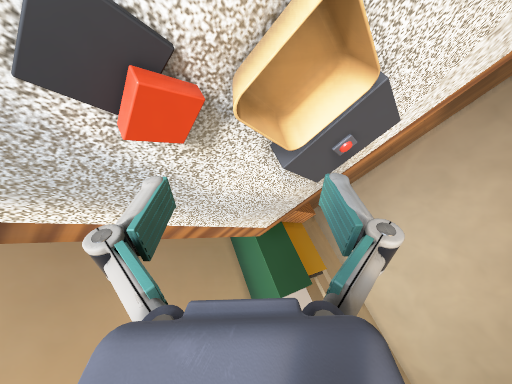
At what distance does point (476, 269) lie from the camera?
204.6 centimetres

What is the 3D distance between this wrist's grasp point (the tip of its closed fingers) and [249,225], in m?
0.454

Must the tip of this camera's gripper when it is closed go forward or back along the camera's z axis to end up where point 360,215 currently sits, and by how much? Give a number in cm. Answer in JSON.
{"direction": "back", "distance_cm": 3.6}

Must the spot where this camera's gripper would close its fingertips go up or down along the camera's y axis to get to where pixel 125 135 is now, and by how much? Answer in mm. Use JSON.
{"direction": "up", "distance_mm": 49}

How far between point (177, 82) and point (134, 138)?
64mm

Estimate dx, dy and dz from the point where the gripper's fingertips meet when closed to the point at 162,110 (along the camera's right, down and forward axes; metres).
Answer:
(-0.076, -0.070, 0.046)

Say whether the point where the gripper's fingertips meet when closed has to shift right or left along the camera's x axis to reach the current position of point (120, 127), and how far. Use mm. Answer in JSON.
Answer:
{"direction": "left", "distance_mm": 116}

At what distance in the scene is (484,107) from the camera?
217.1 centimetres

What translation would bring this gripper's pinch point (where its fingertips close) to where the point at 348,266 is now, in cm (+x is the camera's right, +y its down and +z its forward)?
(4.0, 2.9, -5.8)

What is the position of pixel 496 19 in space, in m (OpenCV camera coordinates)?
(0.332, -0.238, 0.289)

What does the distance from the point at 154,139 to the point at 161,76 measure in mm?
58

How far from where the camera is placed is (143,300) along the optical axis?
0.072m

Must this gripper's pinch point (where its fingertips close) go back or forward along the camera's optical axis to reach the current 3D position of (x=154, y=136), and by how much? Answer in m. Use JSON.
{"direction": "forward", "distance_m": 0.066}

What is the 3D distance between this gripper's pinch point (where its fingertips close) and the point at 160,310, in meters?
0.084

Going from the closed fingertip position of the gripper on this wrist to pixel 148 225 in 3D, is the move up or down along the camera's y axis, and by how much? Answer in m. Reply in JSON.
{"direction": "down", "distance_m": 0.018}

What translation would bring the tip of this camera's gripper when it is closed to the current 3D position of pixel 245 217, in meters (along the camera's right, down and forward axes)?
(-0.021, 0.065, 0.387)

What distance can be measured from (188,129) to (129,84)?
64 millimetres

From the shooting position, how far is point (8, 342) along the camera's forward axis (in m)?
0.344

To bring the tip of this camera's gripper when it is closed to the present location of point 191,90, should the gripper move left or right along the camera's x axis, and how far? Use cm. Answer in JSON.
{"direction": "left", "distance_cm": 5.3}

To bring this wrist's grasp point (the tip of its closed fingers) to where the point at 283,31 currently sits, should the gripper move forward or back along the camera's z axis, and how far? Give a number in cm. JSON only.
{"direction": "forward", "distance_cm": 2.8}
